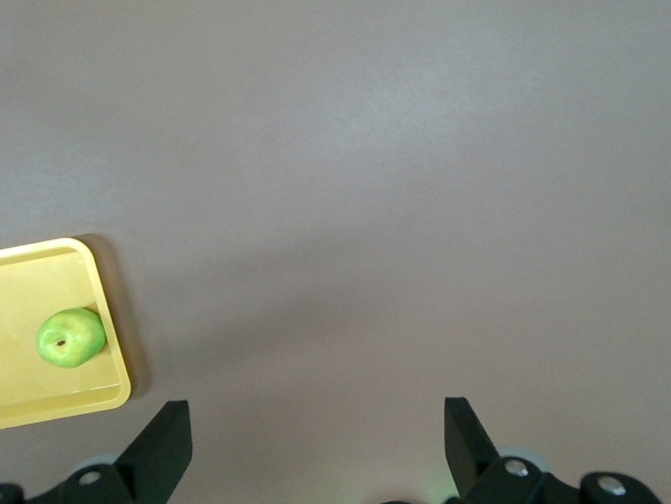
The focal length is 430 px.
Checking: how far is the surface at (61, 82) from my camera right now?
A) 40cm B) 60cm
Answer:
B
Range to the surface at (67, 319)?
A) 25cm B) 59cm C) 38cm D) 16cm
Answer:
B
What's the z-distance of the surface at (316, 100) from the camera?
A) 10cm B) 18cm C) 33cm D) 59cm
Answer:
D
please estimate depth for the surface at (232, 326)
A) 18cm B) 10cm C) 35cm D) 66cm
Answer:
D
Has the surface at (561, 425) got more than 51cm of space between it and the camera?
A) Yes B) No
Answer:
A
